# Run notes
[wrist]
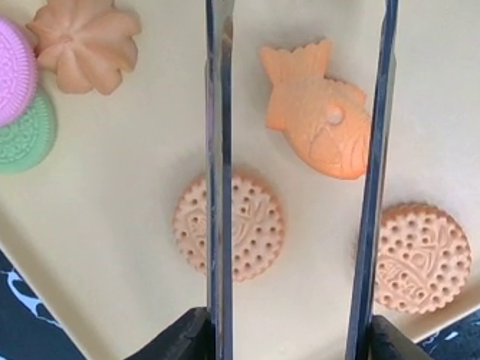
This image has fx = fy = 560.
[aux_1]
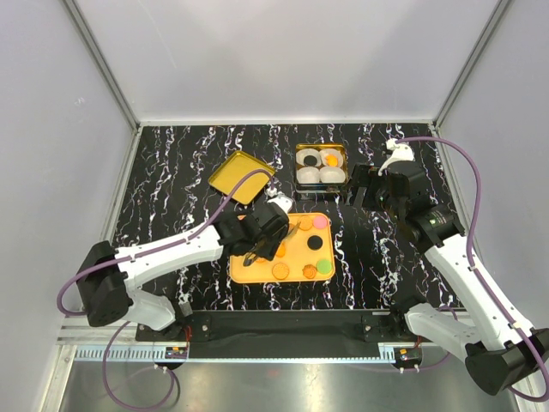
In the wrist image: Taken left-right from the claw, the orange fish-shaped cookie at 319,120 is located 1.0 cm to the right.
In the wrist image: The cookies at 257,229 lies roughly 9.5 cm from the fingertips.
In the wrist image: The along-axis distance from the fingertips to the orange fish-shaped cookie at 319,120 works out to 10.0 cm.
